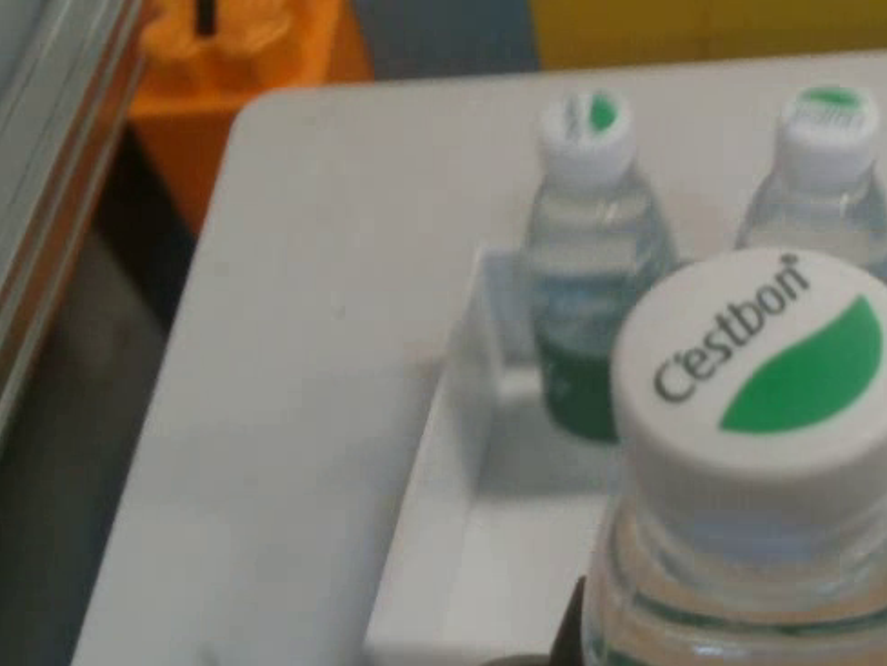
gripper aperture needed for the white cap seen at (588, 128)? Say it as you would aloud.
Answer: Three centimetres.
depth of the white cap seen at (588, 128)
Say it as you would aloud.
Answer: Thirty-seven centimetres.
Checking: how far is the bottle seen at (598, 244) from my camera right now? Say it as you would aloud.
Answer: Thirty-nine centimetres.
